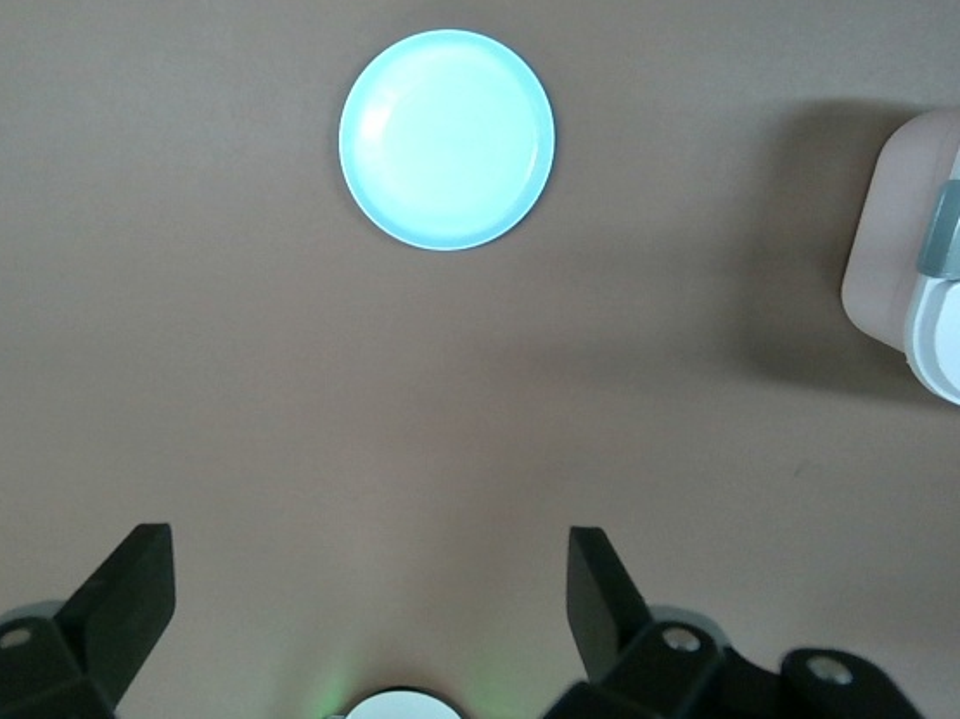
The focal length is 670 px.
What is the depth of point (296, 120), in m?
0.596
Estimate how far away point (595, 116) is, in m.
0.582
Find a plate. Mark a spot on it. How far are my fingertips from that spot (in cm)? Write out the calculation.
Where the fingertips would meet: at (369, 564), depth ≈ 16.4 cm
Plate: at (447, 118), depth ≈ 58.1 cm
Forward = object depth − fingertip depth = 58.1 − 16.4 = 41.7 cm
Right of the fingertips ≈ 4.1 cm
Down from the fingertips ≈ -23.0 cm
Straight-line distance = √(forward² + right² + down²) = √(41.7² + 4.1² + (-23.0)²) = 47.8 cm
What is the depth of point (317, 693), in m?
0.722
